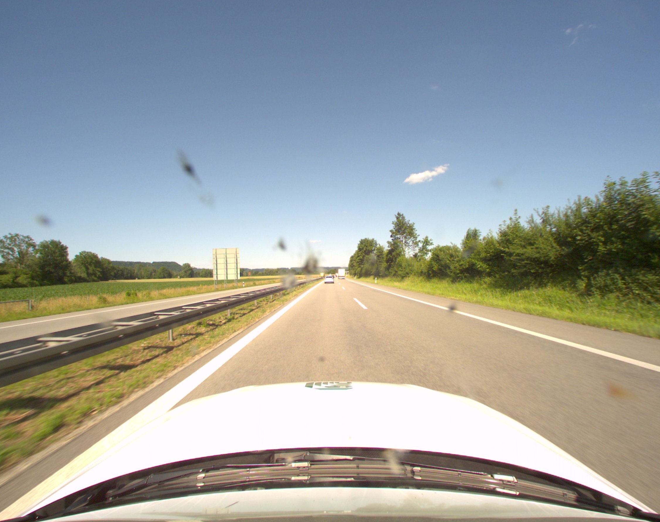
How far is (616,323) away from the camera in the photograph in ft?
26.8

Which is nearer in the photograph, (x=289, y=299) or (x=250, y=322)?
(x=250, y=322)

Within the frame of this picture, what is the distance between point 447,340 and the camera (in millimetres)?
6601

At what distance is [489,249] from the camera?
21656mm

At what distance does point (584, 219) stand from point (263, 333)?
14982mm

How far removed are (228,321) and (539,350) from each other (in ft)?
27.6

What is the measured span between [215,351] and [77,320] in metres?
11.1

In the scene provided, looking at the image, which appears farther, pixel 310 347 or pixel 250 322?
pixel 250 322

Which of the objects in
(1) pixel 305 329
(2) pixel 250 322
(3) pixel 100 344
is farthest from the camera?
(2) pixel 250 322

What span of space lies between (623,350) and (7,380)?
31.9ft

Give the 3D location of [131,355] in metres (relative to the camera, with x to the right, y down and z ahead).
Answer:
(-3.88, 1.83, 5.41)

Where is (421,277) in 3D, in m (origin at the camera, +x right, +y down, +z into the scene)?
(11.84, 2.16, 37.18)

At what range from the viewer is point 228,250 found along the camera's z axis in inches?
2091

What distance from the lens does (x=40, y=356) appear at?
3226 millimetres

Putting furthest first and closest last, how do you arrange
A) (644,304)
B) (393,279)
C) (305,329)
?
(393,279) > (644,304) > (305,329)

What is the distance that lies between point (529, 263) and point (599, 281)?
4.92 m

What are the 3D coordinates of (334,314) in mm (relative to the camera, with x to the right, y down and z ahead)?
(157, 2065, 10944)

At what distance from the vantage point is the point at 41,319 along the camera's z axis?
1324 centimetres

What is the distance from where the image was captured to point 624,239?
1136cm

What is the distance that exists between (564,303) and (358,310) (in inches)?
357

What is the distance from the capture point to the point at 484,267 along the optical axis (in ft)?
70.7

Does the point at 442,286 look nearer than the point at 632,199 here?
No

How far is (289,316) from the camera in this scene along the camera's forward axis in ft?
35.2
